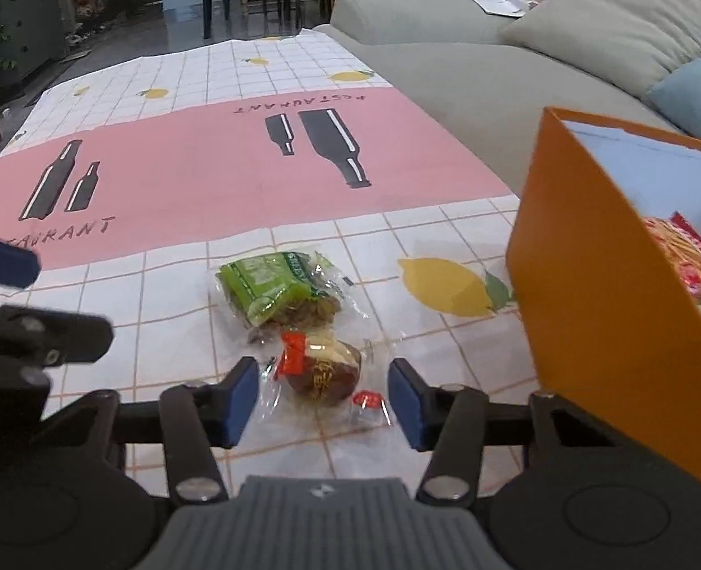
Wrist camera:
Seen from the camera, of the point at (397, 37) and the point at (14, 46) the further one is the point at (14, 46).
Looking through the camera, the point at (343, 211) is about 33.5 centimeters away.
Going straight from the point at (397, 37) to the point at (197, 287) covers 80.8 centimeters.
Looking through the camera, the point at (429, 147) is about 41.8 centimeters away.
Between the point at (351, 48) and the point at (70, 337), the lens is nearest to the point at (70, 337).
